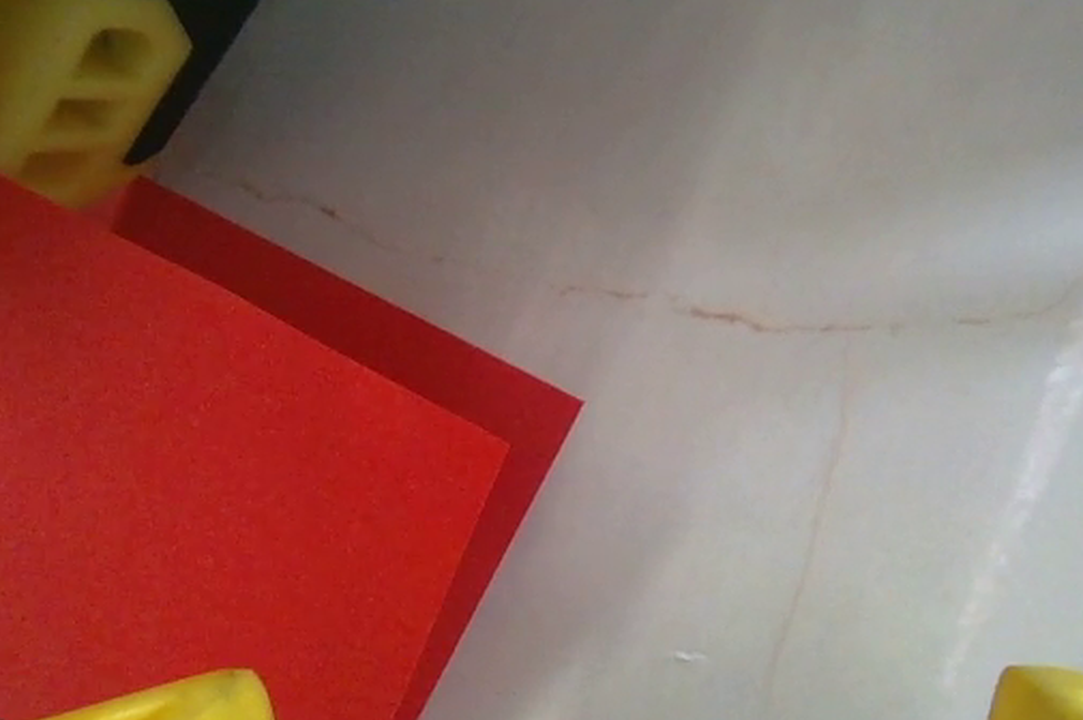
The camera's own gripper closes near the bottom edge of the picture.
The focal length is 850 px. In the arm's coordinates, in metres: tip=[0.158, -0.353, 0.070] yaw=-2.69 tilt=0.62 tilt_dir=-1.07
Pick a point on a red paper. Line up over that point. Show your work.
Red paper: at (176, 487)
Where the gripper would land: (639, 651)
Gap right in the picture: about -0.064 m
Gap up in the picture: about 0.028 m
Picture right, in the arm's axes = (cos(yaw), sin(yaw)) = (cos(-2.69), sin(-2.69)) = (-0.900, -0.436)
Picture up, in the arm's axes = (-sin(yaw), cos(yaw)) = (0.436, -0.900)
Move = gap right * picture right + gap up * picture up = -0.064 * (-0.900, -0.436) + 0.028 * (0.436, -0.900) = (0.070, 0.003) m
Goal = tip + move = (0.158, -0.353) + (0.070, 0.003) = (0.228, -0.350) m
Length of the move = sqrt(0.070^2 + 0.003^2) = 0.070 m
Already lined up (within 0.02 m)? 0.070 >= 0.02, so no
